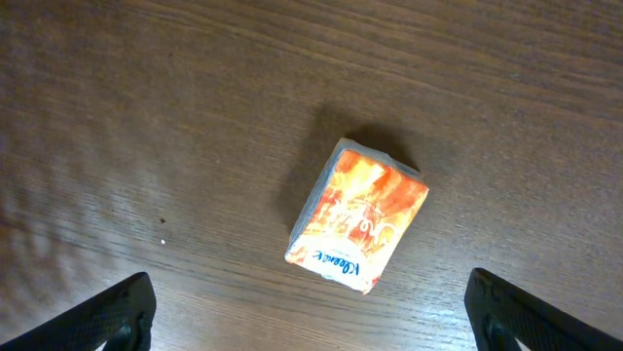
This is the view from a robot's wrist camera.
(1) Are the gripper fingertips closer than 6 centimeters to the small orange packet? Answer yes or no.
Solution: No.
